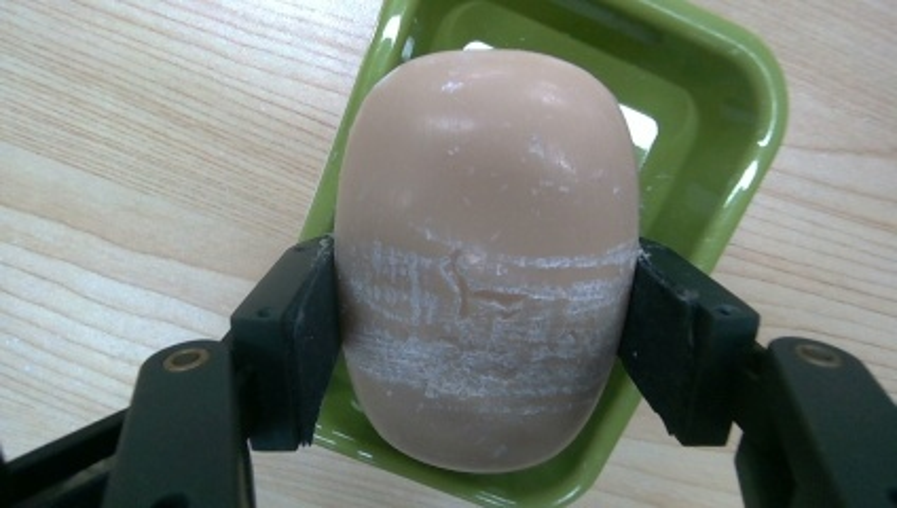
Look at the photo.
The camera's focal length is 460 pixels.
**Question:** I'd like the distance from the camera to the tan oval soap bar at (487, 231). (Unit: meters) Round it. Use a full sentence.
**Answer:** The tan oval soap bar at (487, 231) has a depth from the camera of 0.08 meters.

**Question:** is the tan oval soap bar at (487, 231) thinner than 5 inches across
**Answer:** Yes

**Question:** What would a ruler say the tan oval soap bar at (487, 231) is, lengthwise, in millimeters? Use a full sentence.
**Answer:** Taking its longest dimension, the tan oval soap bar at (487, 231) measures about 80 millimeters.

